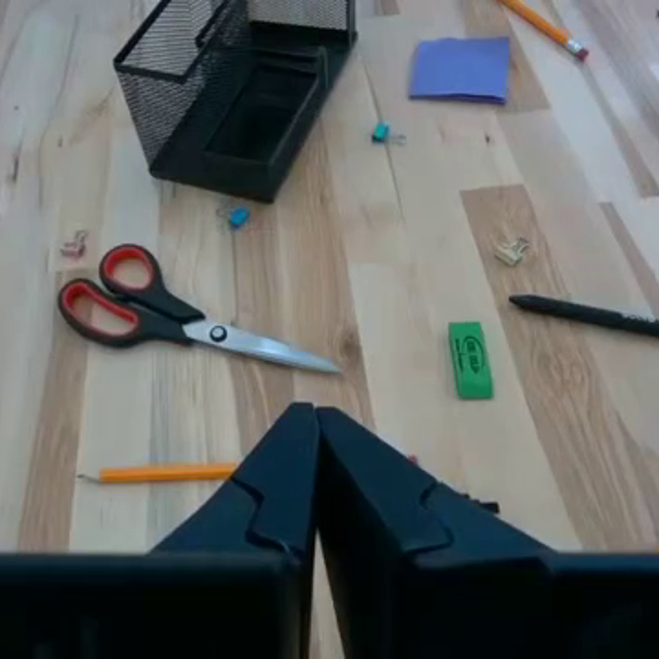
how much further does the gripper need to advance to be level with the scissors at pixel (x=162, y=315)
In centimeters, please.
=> 27.6
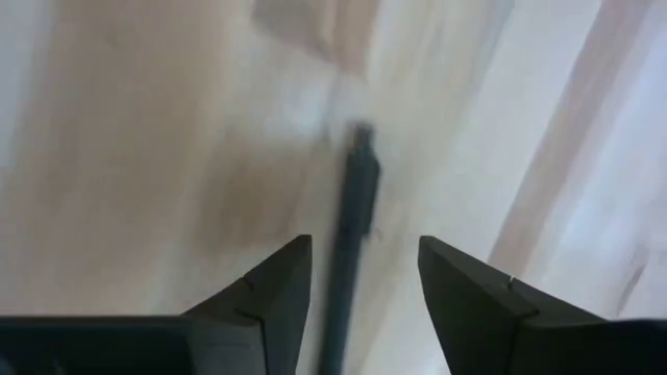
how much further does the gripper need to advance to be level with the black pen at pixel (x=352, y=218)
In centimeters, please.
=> 1.9
